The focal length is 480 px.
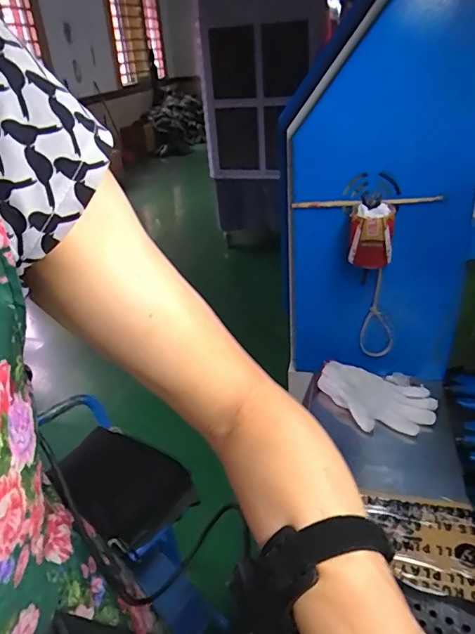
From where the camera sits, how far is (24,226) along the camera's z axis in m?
0.210

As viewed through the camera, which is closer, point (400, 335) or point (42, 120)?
point (42, 120)

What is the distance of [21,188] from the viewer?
204 mm

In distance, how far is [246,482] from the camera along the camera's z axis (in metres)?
0.311

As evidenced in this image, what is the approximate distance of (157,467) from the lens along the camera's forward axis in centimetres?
91.9

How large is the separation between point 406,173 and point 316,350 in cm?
65.2

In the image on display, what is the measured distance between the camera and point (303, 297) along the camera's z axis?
2.953 ft

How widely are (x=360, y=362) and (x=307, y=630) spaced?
684 millimetres

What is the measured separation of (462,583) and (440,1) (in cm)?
75.3

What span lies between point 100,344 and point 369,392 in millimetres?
649

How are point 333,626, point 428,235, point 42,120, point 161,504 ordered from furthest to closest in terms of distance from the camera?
point 161,504
point 428,235
point 333,626
point 42,120

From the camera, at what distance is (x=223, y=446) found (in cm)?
34.0

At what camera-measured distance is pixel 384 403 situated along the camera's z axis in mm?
820

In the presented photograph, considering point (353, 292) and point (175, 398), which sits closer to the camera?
point (175, 398)

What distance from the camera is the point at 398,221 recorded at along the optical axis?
75.1 cm

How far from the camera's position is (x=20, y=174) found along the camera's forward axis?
0.204 metres

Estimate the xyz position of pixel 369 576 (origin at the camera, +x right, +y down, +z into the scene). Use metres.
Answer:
(0.069, 0.136, 0.253)

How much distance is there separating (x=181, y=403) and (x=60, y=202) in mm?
151

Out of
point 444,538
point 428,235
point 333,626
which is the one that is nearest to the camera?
point 333,626

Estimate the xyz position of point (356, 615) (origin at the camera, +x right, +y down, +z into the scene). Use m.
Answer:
(0.059, 0.147, 0.237)

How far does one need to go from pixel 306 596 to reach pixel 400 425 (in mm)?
571

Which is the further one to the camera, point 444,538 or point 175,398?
point 444,538

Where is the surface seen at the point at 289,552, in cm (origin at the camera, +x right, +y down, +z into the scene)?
(2.9, 13.1, 26.8)
